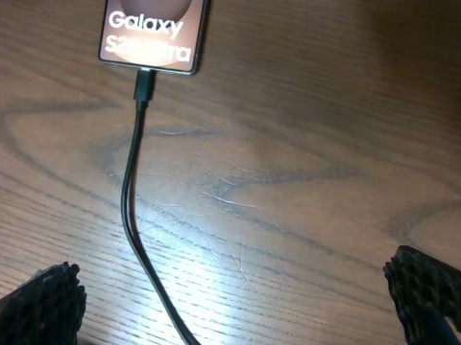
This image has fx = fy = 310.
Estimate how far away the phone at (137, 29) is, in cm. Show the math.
Real span ≈ 7.8 cm
Edge pixels: (102, 25), (202, 38)
Span in pixels = √((202 - 102)² + (38 - 25)²) = 101 px
Distance = focal length × real span / span in pixels = 310 × 7.8 / 101 = 23.9 cm
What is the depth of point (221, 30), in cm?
23.5
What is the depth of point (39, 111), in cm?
24.9
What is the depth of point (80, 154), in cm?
24.8
